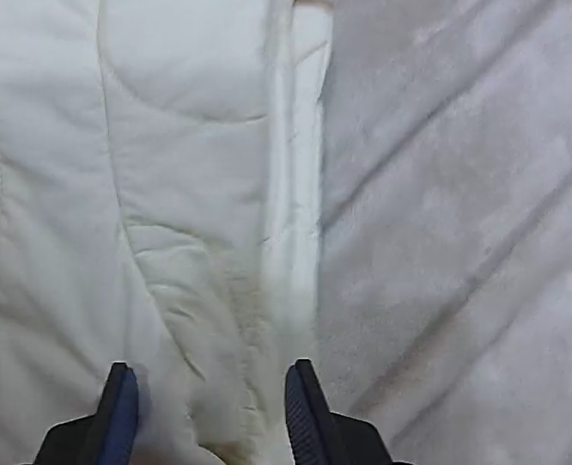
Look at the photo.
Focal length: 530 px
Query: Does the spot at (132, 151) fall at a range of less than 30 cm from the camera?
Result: yes
